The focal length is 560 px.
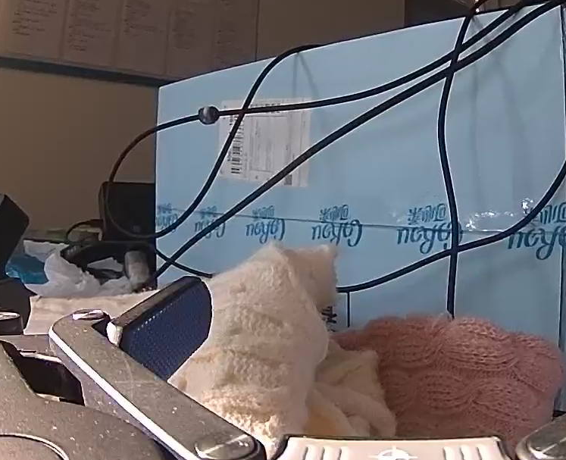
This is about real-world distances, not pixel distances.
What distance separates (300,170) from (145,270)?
1.020ft

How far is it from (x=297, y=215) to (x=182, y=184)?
0.176m

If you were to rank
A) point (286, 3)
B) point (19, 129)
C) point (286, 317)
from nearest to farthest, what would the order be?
point (286, 317)
point (19, 129)
point (286, 3)

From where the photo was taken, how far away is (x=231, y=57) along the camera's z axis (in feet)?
7.904

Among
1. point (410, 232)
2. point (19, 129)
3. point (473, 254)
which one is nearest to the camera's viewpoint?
point (473, 254)

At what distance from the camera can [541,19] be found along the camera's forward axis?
28.5cm

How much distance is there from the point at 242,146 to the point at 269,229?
0.272 feet

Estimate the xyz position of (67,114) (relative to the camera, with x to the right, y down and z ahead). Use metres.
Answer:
(-0.797, -0.388, 1.920)

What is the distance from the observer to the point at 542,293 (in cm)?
29.9

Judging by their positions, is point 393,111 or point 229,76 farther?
point 229,76

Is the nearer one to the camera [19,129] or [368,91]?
[368,91]

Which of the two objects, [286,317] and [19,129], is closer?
[286,317]

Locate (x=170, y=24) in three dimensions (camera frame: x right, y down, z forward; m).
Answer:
(-0.488, -0.820, 2.179)

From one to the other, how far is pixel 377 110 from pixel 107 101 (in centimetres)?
184.5

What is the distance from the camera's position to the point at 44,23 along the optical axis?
71.42 inches

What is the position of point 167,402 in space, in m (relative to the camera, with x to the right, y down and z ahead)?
(-0.016, 0.023, 0.073)

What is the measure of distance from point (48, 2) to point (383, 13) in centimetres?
204.5

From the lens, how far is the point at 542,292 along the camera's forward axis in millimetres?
298

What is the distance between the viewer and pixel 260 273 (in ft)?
0.632

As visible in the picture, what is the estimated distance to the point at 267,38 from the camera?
2.541m

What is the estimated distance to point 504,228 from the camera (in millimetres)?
316

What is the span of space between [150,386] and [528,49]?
298mm

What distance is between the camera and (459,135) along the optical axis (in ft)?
1.101
